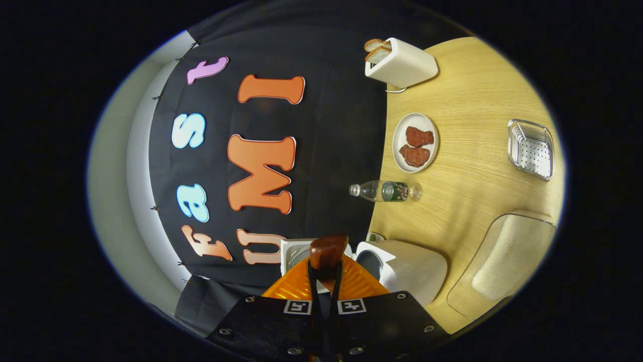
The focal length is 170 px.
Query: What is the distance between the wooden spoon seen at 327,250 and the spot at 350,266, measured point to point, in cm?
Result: approx. 2.8 cm
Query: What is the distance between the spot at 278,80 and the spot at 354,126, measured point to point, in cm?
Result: approx. 42.9 cm
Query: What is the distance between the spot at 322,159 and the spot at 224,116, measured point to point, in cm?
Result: approx. 51.6 cm
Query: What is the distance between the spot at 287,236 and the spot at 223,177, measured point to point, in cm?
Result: approx. 45.9 cm
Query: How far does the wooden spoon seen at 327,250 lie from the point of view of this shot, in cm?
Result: approx. 10.5 cm
